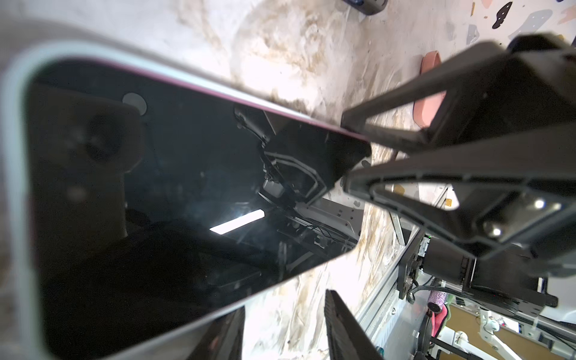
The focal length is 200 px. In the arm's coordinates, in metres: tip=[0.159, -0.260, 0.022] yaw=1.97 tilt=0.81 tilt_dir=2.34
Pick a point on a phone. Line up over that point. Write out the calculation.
Phone: pixel (183, 179)
Spot straight below the gripper: (265, 293)
Error right in the picture ≈ -0.033 m
Error up in the picture ≈ 0.058 m
Picture right, in the arm's axes = (cos(yaw), sin(yaw)) = (cos(1.97), sin(1.97)) = (-0.389, 0.921)
Picture up, in the arm's axes = (-sin(yaw), cos(yaw)) = (-0.921, -0.389)
Move = error right × picture right + error up × picture up = -0.033 × (-0.389, 0.921) + 0.058 × (-0.921, -0.389) = (-0.041, -0.053) m
Goal = tip + move = (0.159, -0.260) + (-0.041, -0.053) = (0.118, -0.313) m
Length of the move = √((-0.041)² + (-0.053)²) = 0.067 m
Already lined up (within 0.02 m)? 0.067 ≥ 0.02, so no
